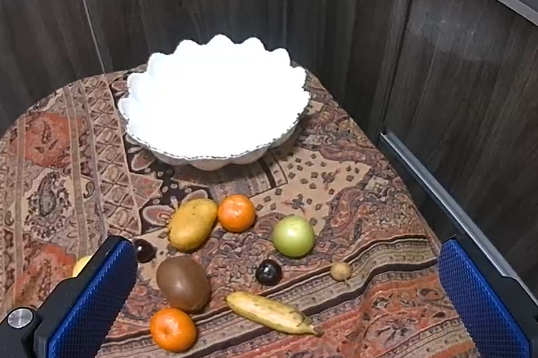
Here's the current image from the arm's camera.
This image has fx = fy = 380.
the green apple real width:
1.9 inches
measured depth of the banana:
13.9 inches
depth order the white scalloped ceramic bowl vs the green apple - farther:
the white scalloped ceramic bowl
